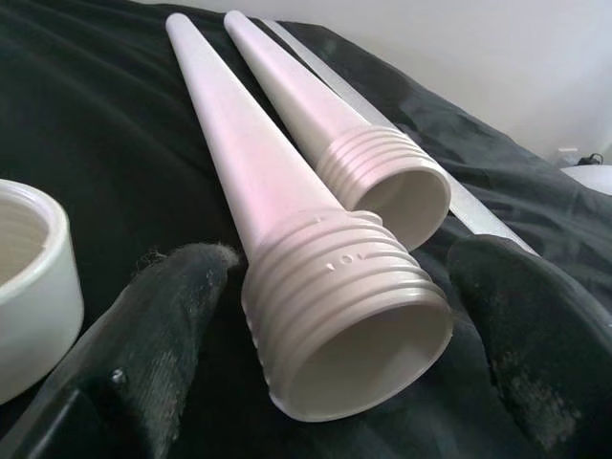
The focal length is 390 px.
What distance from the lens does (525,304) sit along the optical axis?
70 mm

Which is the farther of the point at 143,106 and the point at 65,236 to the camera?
the point at 143,106

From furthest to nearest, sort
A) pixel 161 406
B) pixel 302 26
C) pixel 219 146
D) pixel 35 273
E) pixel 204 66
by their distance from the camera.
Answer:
pixel 302 26 → pixel 204 66 → pixel 219 146 → pixel 35 273 → pixel 161 406

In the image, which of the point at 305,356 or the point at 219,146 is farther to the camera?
the point at 219,146

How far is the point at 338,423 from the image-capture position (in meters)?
0.101

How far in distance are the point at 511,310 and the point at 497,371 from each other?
0.042 ft

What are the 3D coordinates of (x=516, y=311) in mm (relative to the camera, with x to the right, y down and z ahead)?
(39, 16, 71)

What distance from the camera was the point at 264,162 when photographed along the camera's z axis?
0.140m

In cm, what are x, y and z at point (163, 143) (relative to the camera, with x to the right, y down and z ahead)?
(-7.7, -4.4, 21.4)

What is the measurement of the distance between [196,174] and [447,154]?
17.6cm

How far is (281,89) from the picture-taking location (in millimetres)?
221

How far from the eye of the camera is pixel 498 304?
0.075 m

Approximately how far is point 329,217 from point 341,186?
0.117 ft

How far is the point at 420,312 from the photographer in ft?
0.301

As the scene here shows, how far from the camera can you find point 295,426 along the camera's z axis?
98 millimetres

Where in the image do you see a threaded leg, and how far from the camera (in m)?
(316, 269), 0.087 m

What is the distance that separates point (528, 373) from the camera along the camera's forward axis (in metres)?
0.067

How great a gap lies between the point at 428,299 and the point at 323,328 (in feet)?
0.078
